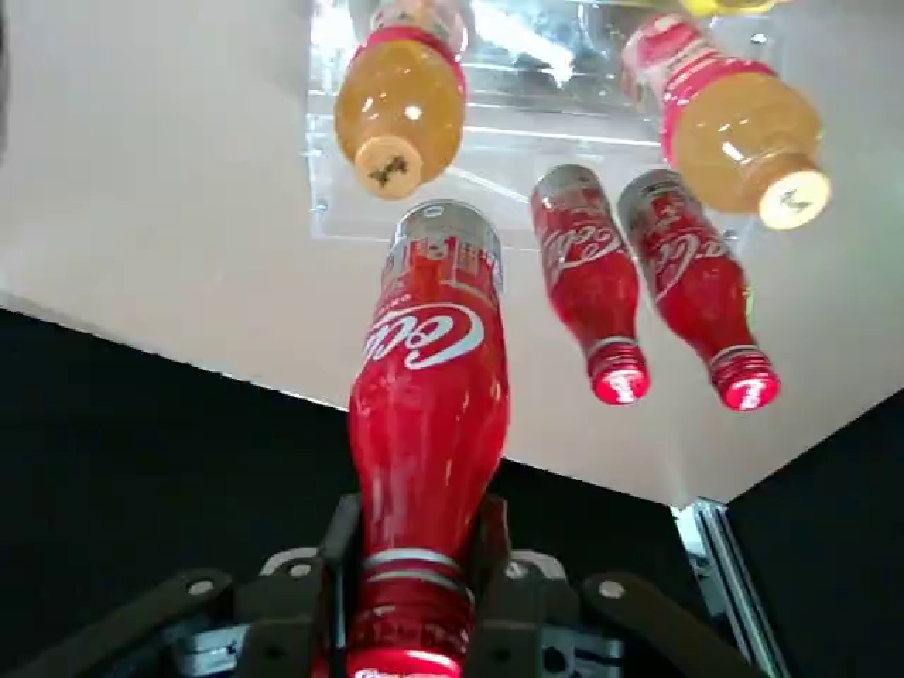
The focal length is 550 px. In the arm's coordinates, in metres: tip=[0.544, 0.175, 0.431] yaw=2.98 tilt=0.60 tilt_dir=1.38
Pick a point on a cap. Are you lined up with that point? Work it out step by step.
Cap: pixel (387, 158)
Going straight down, the gripper lands at: (459, 75)
Gap right in the picture: about -0.023 m
Gap up in the picture: about 0.048 m (measured parallel to the ground, though from here the point appears below the landing spot)
Picture right, in the arm's axes = (cos(yaw), sin(yaw)) = (cos(2.98), sin(2.98)) = (-0.987, 0.161)
Picture up, in the arm's axes = (-sin(yaw), cos(yaw)) = (-0.161, -0.987)
Move = gap right * picture right + gap up * picture up = -0.023 * (-0.987, 0.161) + 0.048 * (-0.161, -0.987) = (0.015, -0.051) m
New position = tip + move = (0.544, 0.175) + (0.015, -0.051) = (0.559, 0.124) m
Distance to move = sqrt(0.015^2 + (-0.051)^2) = 0.053 m
Lined up (within 0.02 m)? 0.053 >= 0.02, so no
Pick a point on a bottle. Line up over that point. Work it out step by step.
Bottle: pixel (588, 267)
Going straight down, the gripper lands at: (459, 75)
Gap right in the picture: about 0.075 m
Gap up in the picture: about -0.024 m
Picture right, in the arm's axes = (cos(yaw), sin(yaw)) = (cos(2.98), sin(2.98)) = (-0.987, 0.161)
Picture up, in the arm's axes = (-sin(yaw), cos(yaw)) = (-0.161, -0.987)
Move = gap right * picture right + gap up * picture up = 0.075 * (-0.987, 0.161) + (-0.024) * (-0.161, -0.987) = (-0.070, 0.036) m
New position = tip + move = (0.544, 0.175) + (-0.070, 0.036) = (0.474, 0.211) m
Distance to move = sqrt((-0.070)^2 + 0.036^2) = 0.079 m
Lined up to begin with (within 0.02 m)? 0.079 >= 0.02, so no
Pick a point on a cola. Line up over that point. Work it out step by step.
Cola: pixel (695, 276)
Going straight down, the gripper lands at: (459, 75)
Gap right in the picture: about 0.135 m
Gap up in the picture: about -0.031 m
Picture right, in the arm's axes = (cos(yaw), sin(yaw)) = (cos(2.98), sin(2.98)) = (-0.987, 0.161)
Picture up, in the arm's axes = (-sin(yaw), cos(yaw)) = (-0.161, -0.987)
Move = gap right * picture right + gap up * picture up = 0.135 * (-0.987, 0.161) + (-0.031) * (-0.161, -0.987) = (-0.128, 0.052) m
New position = tip + move = (0.544, 0.175) + (-0.128, 0.052) = (0.416, 0.227) m
Distance to move = sqrt((-0.128)^2 + 0.052^2) = 0.138 m
Lined up to begin with (within 0.02 m)? 0.138 >= 0.02, so no
